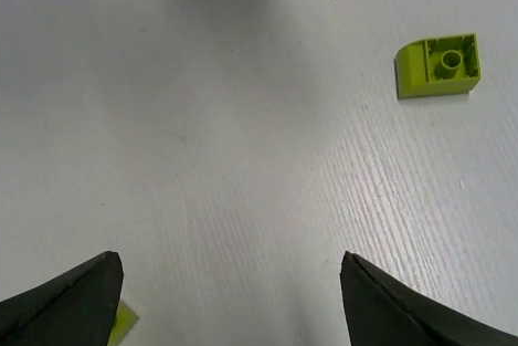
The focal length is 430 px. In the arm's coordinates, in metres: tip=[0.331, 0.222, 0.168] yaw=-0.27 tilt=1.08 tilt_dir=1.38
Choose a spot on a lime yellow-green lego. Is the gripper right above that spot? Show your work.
Lime yellow-green lego: pixel (439, 65)
Where the gripper would land: (273, 281)
Error right in the picture ≈ 0.111 m
Error up in the picture ≈ 0.139 m
Picture right, in the arm's axes = (cos(yaw), sin(yaw)) = (cos(-0.27), sin(-0.27)) = (0.964, -0.267)
Picture up, in the arm's axes = (-sin(yaw), cos(yaw)) = (0.267, 0.964)
Move = error right * picture right + error up * picture up = 0.111 * (0.964, -0.267) + 0.139 * (0.267, 0.964) = (0.144, 0.104) m
Target = tip + move = (0.331, 0.222) + (0.144, 0.104) = (0.475, 0.326) m
Distance to move = sqrt(0.144^2 + 0.104^2) = 0.178 m
Lined up (within 0.02 m)? 0.178 >= 0.02, so no
